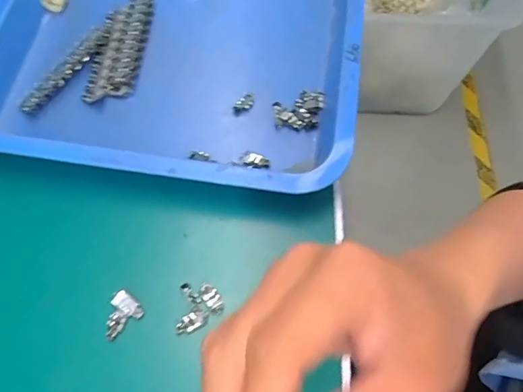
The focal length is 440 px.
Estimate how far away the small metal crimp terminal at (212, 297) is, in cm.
34.1
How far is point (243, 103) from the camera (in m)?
0.40
